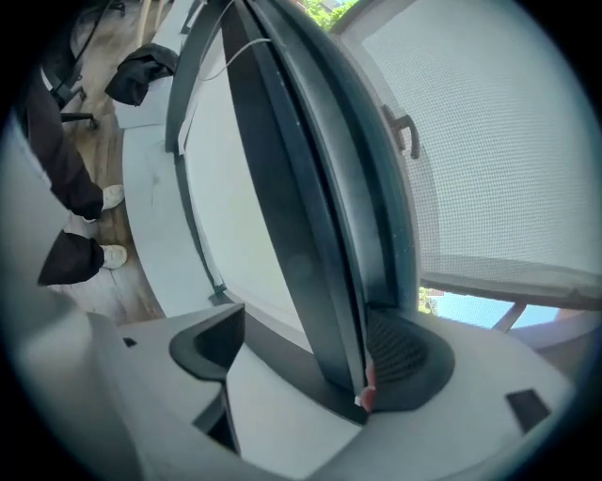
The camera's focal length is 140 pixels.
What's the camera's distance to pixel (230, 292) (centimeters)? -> 67.9 cm
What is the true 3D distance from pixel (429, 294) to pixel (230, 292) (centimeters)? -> 81.7 cm
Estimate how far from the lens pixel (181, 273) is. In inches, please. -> 24.1 in
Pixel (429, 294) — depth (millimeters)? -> 271 mm
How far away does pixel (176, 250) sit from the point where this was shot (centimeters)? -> 60.8 cm
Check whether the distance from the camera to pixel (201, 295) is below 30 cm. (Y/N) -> N
